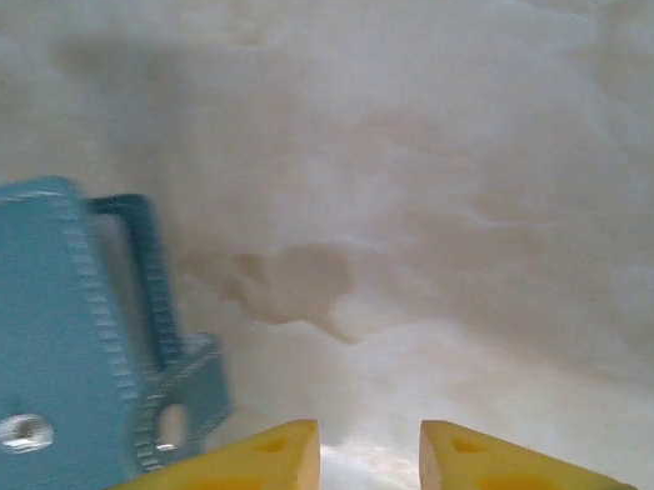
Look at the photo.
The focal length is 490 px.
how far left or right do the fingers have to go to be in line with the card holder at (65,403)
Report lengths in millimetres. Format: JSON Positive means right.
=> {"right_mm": -65}
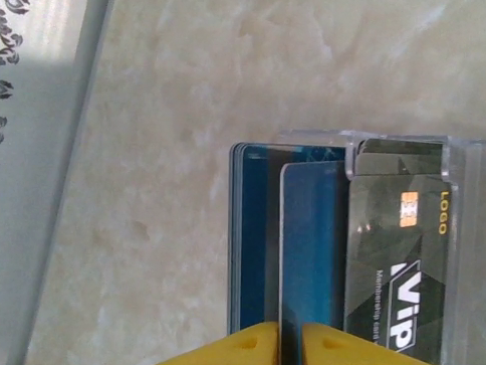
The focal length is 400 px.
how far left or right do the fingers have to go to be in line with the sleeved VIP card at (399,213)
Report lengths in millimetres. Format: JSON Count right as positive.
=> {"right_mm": 34}
